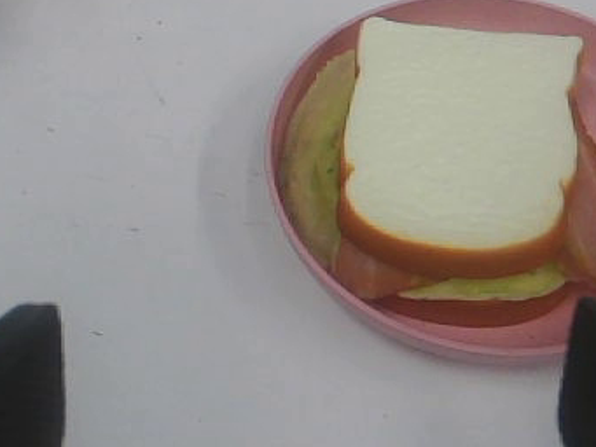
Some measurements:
**Question:** Is the spot at 109,48 further back in the scene than the spot at 479,367? Write 1 for yes and 0 for no.
**Answer:** 1

**Question:** Give me the range from the camera to the spot at 9,397.
**Answer:** 10.2 cm

**Question:** Estimate the distance from the camera to the spot at 238,229.
**Answer:** 42.0 cm

**Question:** What is the Euclidean distance between the spot at 25,44 and the spot at 593,355?
**Answer:** 44.6 cm

**Question:** Roughly how far is the spot at 109,48 from the spot at 238,229 in the actual scene?
**Answer:** 14.8 cm

